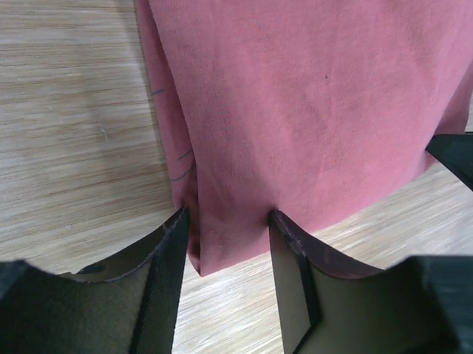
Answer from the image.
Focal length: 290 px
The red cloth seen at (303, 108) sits 0.07 metres from the gripper's fingertips.
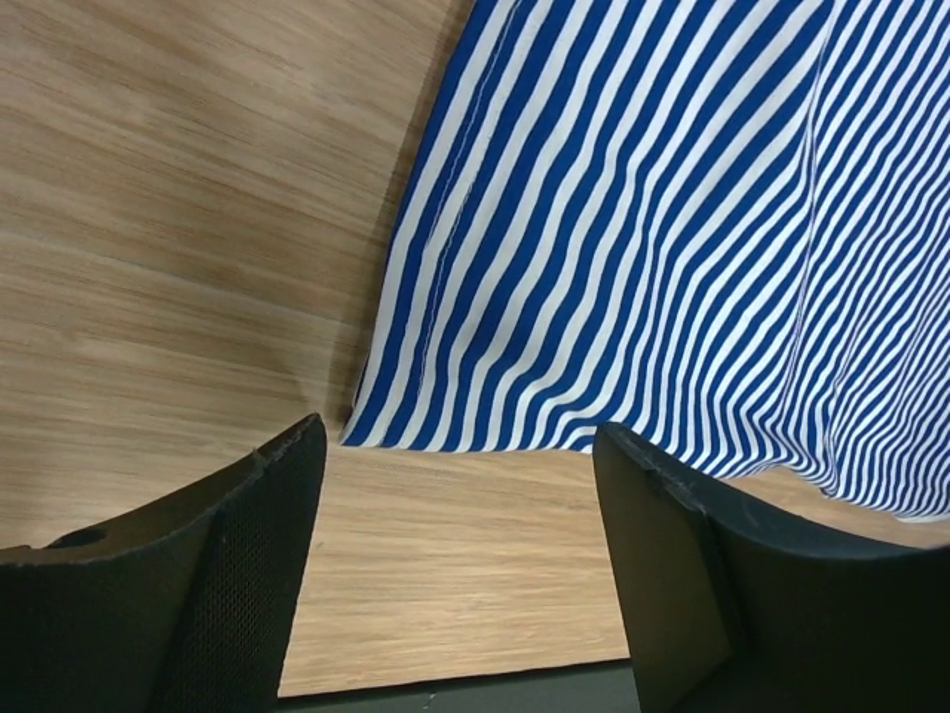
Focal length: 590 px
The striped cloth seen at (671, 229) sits 0.09 metres from the gripper's fingertips.
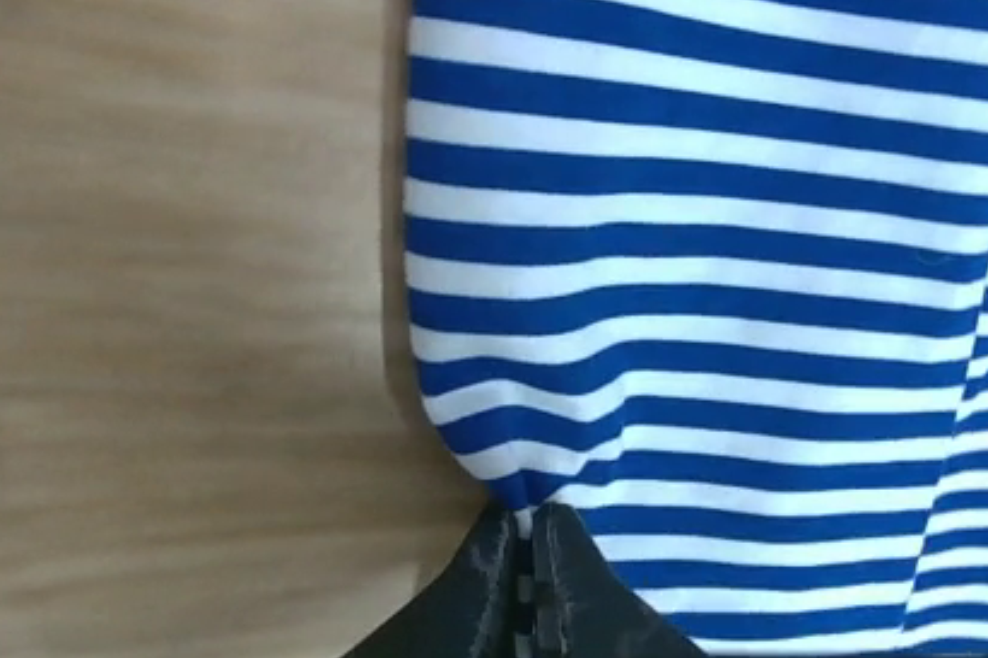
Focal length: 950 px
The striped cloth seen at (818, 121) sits 0.08 metres from the gripper's fingertips.
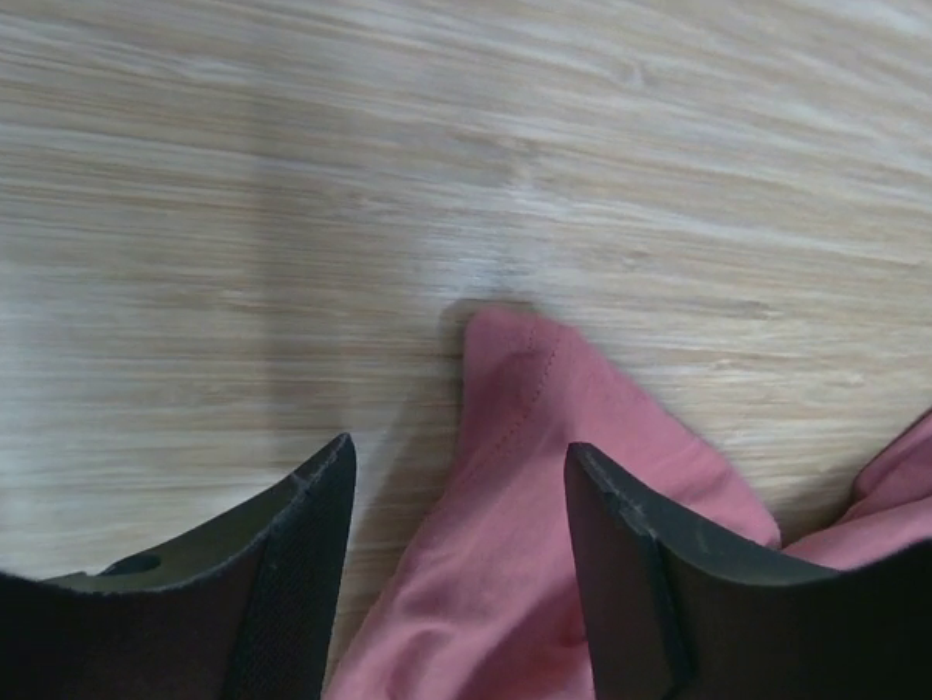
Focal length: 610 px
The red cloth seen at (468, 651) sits 0.07 metres from the gripper's fingertips.
